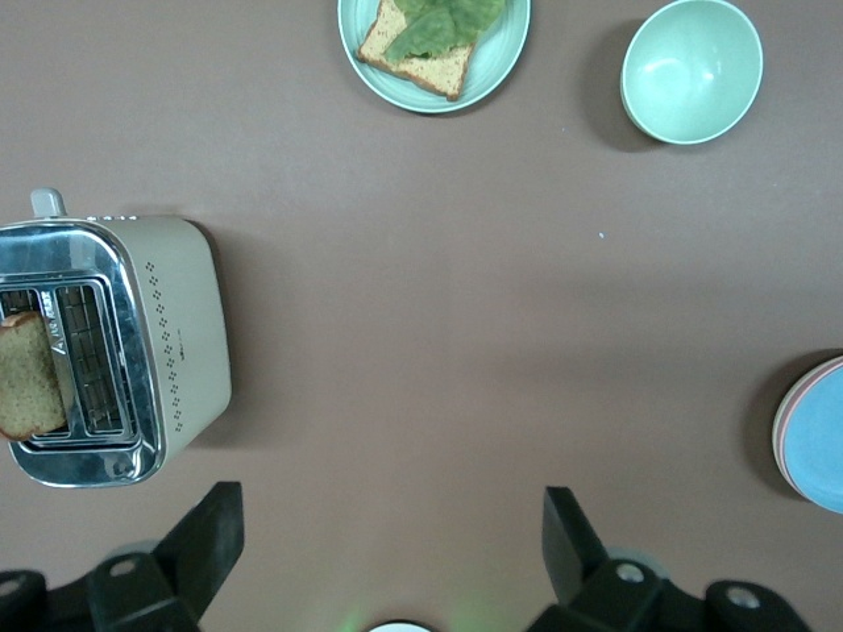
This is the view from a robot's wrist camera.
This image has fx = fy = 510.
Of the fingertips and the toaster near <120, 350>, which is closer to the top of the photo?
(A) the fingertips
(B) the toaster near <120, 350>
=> (B)
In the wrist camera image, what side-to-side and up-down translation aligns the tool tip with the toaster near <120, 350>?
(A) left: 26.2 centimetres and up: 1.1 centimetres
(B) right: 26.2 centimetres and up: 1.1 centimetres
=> (A)
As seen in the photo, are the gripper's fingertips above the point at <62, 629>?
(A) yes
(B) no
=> (A)
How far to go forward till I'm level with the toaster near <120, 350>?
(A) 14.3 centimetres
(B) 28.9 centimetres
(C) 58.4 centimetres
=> (B)
